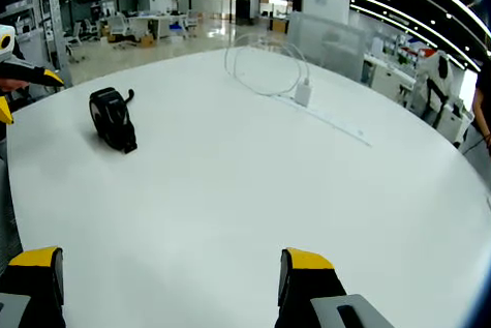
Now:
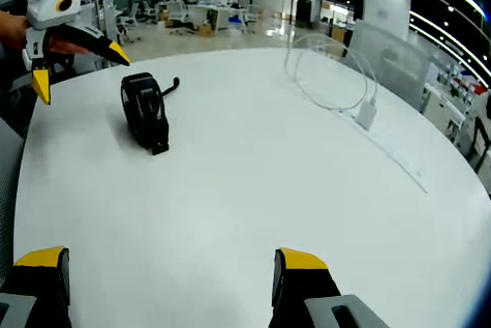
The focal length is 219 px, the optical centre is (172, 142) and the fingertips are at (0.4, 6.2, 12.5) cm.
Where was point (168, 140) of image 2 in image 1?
[135, 139]
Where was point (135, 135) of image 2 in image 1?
[107, 139]
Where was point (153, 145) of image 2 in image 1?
[124, 145]
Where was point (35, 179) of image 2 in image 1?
[25, 192]
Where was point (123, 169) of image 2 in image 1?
[99, 172]
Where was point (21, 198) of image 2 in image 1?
[18, 207]
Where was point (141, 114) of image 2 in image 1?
[111, 121]
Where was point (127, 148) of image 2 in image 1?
[101, 152]
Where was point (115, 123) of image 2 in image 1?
[86, 132]
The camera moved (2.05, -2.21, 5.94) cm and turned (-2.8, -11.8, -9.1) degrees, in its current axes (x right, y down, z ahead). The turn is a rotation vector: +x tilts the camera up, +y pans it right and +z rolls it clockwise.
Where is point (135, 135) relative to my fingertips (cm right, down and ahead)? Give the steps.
In image 1: (107, 139)
Lens distortion: too large to triangulate
Estimated depth ≈ 29.8 cm
Right of the camera = (x − centre x) × depth ÷ focal length = (135 − 172) × 29.8 ÷ 219 = -5.0 cm
Down from the camera = (y − centre y) × depth ÷ focal length = (135 − 142) × 29.8 ÷ 219 = -1.0 cm
Offset = (right, down, depth) − fingertips = (-5.0, -1.0, 29.8) − (0.4, 6.2, 12.5) = (-5.4, -7.2, 17.3) cm
Between the fingers? no
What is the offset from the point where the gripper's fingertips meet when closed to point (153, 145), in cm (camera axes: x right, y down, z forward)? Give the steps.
In image 1: (124, 145)
Lens distortion: too large to triangulate
Estimated depth ≈ 28.1 cm
Right of the camera = (x − centre x) × depth ÷ focal length = (153 − 172) × 28.1 ÷ 219 = -2.4 cm
Down from the camera = (y − centre y) × depth ÷ focal length = (145 − 142) × 28.1 ÷ 219 = 0.4 cm
Offset = (right, down, depth) − fingertips = (-2.4, 0.4, 28.1) − (0.4, 6.2, 12.5) = (-2.8, -5.8, 15.6) cm
Between the fingers? no
